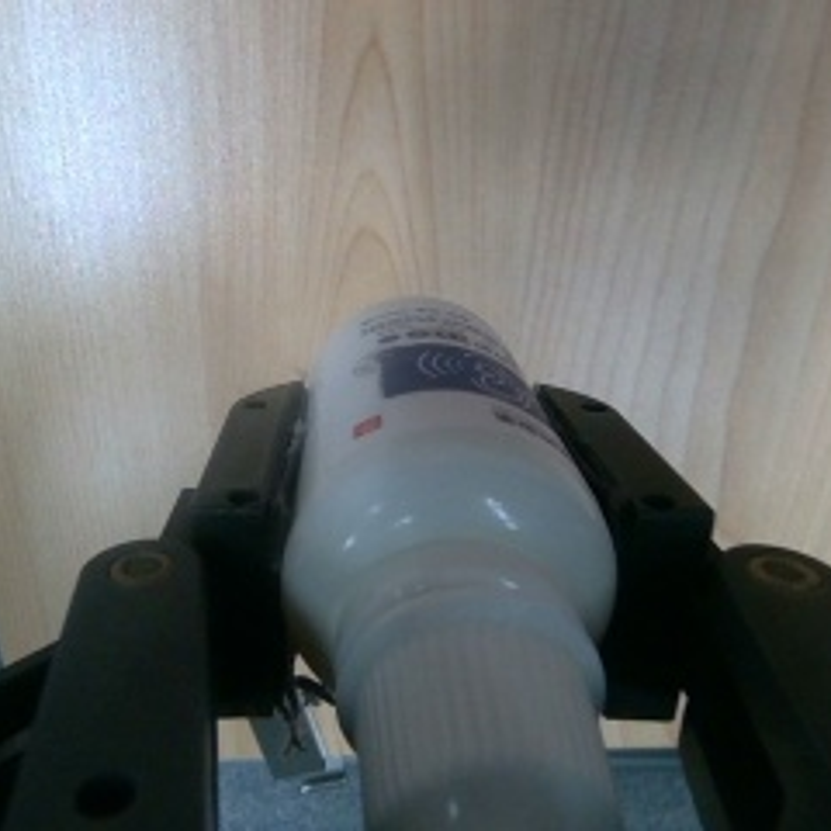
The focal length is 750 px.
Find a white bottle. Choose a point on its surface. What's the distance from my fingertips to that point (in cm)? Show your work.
Where the fingertips would meet: pixel (400, 472), depth ≈ 11.2 cm
White bottle: pixel (448, 566), depth ≈ 6.6 cm
Ahead = object depth − fingertip depth = 6.6 − 11.2 = -4.6 cm
Right of the fingertips ≈ 0.1 cm
Down from the fingertips ≈ 0.5 cm
Total distance = √(ahead² + right² + down²) = √((-4.6)² + 0.1² + 0.5²) = 4.6 cm
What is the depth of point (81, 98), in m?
0.18
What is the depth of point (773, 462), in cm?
23.7
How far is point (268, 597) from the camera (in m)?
0.08
